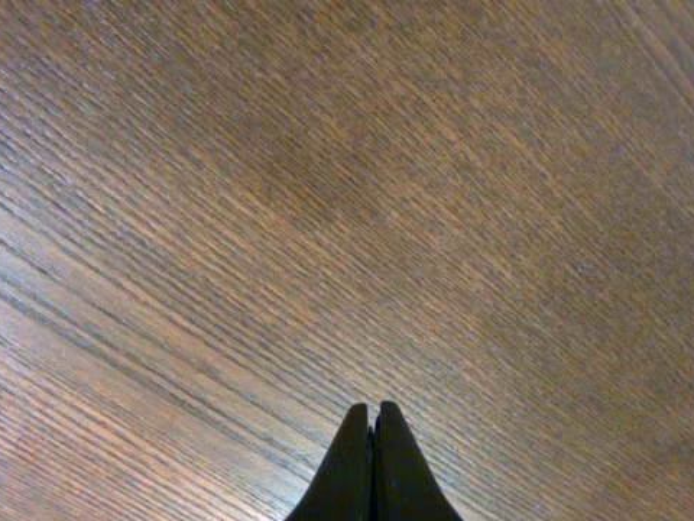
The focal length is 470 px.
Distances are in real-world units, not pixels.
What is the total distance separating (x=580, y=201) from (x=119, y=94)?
0.130 m

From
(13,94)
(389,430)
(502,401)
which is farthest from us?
(502,401)

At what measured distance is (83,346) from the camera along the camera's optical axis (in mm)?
131

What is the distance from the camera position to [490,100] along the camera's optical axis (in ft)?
0.424

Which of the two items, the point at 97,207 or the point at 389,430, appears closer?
the point at 389,430

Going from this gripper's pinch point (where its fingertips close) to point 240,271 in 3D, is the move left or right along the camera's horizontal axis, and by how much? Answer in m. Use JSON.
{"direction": "left", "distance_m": 0.035}

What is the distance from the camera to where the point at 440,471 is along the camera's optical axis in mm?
146

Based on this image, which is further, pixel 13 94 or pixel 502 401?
pixel 502 401

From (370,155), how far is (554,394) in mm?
95

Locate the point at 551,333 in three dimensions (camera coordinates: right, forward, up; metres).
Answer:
(0.064, 0.142, -0.023)

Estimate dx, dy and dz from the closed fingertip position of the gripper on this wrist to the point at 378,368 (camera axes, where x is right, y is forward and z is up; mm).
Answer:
(4, 44, 2)

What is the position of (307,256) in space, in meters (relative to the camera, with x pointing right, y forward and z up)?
(-0.011, 0.132, 0.001)

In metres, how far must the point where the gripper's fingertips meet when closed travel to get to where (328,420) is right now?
0.048

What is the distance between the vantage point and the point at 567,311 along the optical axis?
141mm

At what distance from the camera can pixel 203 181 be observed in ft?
0.416

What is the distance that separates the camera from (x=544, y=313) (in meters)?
0.141

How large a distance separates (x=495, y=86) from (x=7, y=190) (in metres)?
0.130

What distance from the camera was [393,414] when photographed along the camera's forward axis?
0.279 ft

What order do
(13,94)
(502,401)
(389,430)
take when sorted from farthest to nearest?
(502,401) > (13,94) > (389,430)

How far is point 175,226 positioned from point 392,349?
69mm

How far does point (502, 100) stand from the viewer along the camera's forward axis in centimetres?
13.0

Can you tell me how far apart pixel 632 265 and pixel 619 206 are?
0.064 ft

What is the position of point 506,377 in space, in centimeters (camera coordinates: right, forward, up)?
(5.0, 14.3, -3.6)

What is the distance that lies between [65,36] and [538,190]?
13.0 centimetres

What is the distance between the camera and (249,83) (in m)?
0.124

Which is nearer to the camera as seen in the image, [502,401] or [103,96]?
[103,96]

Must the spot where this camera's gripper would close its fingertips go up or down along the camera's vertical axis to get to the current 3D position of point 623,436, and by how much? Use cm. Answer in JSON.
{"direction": "down", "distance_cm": 2.5}
